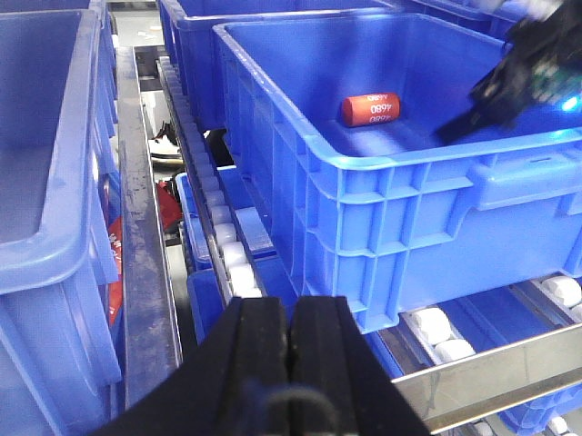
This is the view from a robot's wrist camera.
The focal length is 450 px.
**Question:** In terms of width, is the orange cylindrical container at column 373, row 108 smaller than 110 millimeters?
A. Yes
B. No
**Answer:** A. Yes

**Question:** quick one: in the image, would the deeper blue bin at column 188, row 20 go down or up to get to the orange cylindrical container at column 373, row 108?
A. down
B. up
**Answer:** A. down

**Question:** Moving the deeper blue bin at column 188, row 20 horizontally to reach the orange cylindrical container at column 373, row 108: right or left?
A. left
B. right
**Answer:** B. right

